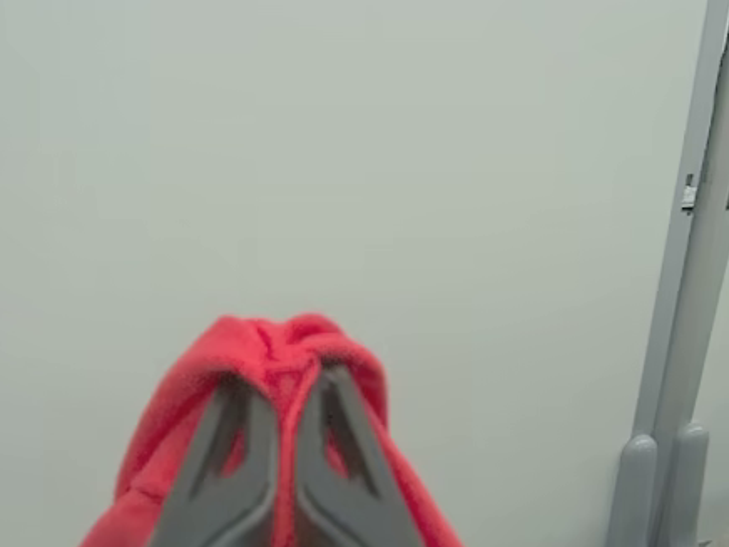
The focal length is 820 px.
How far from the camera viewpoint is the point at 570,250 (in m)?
0.736

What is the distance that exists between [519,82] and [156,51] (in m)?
0.286

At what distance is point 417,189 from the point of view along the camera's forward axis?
0.646m

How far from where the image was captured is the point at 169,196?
55.1 cm

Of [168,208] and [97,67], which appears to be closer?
[97,67]

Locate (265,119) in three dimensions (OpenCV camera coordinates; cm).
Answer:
(-6.8, -10.5, 56.9)

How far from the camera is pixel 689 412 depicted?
0.862 meters

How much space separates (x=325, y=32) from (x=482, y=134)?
0.512 feet

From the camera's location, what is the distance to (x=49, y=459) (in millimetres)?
562

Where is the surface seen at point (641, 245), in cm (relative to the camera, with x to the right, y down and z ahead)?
(24.5, -2.4, 77.2)

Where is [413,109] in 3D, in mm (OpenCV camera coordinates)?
(35, -120, 624)

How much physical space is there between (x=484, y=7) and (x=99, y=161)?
0.990 feet

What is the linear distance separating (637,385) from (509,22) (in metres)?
0.382

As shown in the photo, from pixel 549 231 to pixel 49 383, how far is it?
423mm

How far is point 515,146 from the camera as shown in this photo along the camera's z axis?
0.677 metres

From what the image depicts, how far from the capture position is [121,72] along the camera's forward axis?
1.686 ft

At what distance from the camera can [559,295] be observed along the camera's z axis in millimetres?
744

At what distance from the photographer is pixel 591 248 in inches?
29.30

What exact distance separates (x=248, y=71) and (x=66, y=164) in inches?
5.36
